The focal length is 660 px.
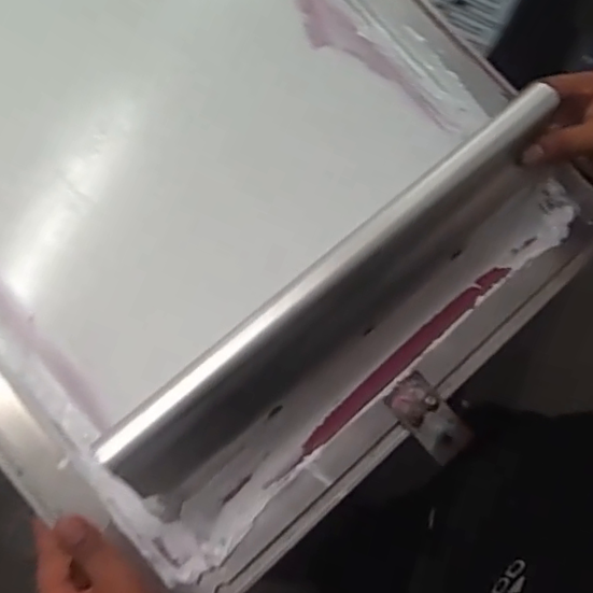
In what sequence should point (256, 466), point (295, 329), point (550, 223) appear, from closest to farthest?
point (295, 329), point (256, 466), point (550, 223)

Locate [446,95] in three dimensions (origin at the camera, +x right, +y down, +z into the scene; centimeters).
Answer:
(13.7, -18.4, 60.4)

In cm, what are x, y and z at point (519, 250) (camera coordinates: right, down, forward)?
(19.9, -4.1, 59.2)

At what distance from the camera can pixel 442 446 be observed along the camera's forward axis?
20.61 inches

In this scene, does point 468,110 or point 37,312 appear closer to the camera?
point 37,312

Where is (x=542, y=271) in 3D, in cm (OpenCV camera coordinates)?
(21.0, -2.1, 56.8)

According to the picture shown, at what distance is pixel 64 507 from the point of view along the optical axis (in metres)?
0.476

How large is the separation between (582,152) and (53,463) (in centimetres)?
45.6

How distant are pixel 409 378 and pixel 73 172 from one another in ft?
1.072

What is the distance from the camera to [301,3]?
616mm

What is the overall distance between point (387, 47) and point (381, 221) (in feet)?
0.775

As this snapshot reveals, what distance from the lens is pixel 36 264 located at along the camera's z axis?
537 mm

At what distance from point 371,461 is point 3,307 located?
31.5cm

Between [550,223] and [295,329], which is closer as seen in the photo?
[295,329]

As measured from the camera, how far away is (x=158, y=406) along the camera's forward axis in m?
0.406

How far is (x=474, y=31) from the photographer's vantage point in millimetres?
832

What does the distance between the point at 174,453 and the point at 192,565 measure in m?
0.102

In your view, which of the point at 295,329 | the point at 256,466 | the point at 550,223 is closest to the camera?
the point at 295,329

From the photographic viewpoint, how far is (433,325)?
0.574 metres

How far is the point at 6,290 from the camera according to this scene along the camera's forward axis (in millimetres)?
528

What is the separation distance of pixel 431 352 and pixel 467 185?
0.138 m

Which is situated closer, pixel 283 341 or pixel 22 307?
pixel 283 341

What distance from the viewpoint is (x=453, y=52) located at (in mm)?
596
